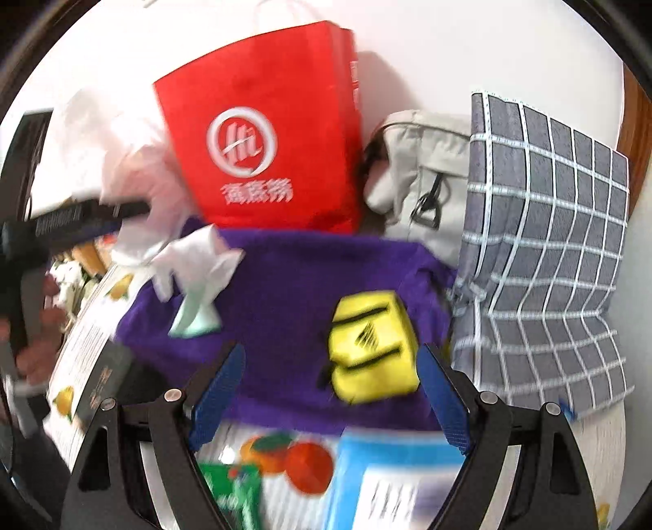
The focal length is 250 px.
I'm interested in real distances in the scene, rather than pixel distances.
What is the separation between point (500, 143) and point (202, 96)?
11.63 inches

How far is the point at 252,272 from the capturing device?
30.7cm

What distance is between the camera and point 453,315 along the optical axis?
214mm

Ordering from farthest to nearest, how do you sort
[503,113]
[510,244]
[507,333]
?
[507,333] > [510,244] > [503,113]

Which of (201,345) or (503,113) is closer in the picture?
(503,113)

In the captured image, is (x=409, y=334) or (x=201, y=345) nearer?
(x=409, y=334)

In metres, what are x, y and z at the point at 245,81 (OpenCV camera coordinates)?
(-0.086, -0.194, 0.182)

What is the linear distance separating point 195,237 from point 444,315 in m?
0.280

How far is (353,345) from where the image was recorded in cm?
20.5

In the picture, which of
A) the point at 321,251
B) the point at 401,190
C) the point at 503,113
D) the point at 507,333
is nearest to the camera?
the point at 503,113

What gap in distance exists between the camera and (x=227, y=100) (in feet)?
0.651

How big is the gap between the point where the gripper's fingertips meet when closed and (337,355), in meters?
0.080

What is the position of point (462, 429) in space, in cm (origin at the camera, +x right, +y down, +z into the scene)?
(4.2, 4.8, 6.1)

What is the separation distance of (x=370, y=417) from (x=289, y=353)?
10.3cm

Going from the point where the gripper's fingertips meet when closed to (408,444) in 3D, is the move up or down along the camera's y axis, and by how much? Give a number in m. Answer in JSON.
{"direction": "down", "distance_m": 0.063}

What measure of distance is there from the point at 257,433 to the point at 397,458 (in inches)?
4.99

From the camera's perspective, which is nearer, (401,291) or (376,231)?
(401,291)

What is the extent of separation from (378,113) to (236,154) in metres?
0.197

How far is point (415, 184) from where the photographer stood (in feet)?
0.823

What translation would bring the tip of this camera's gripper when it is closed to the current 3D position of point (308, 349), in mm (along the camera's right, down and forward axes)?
(-23, 32, 102)

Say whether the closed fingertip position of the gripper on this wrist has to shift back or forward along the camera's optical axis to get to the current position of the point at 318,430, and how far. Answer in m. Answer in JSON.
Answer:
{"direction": "forward", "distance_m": 0.028}

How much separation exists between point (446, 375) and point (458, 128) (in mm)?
222

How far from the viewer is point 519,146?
0.465 feet

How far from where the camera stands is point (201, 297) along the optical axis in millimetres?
257

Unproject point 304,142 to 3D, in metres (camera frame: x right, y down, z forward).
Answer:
(-0.027, -0.135, 0.226)

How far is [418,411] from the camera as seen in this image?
157 millimetres

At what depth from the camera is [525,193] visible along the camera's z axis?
0.154 metres
